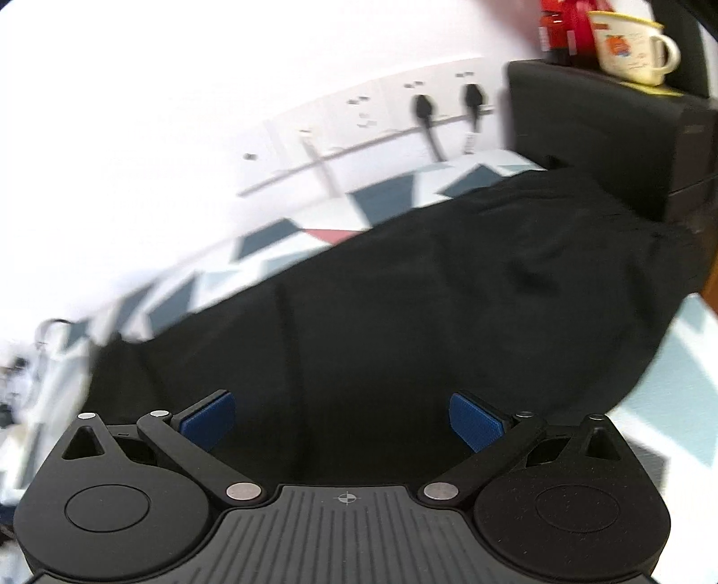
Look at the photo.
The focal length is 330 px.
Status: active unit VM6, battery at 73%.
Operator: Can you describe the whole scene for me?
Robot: A black piece of fabric is spread out on a surface covered with a geometric-patterned sheet, next to a white wall with a row of sockets. A bulky black piece at the upper right has a cream-colored mug and some red items on it. A dark two-fingered gripper with blue pads reaches in from the bottom.
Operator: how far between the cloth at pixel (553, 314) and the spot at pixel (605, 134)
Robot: 24 centimetres
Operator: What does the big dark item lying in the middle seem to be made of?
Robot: Soft black fabric
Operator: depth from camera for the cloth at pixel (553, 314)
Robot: 20 centimetres
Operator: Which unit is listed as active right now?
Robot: The active unit is VM6.
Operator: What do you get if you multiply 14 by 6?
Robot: 14 multiplied by 6 is 84.
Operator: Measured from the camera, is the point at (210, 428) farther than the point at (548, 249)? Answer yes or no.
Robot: No
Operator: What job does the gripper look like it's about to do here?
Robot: Probably handling or folding dark fabric
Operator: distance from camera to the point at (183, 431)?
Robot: 9 centimetres
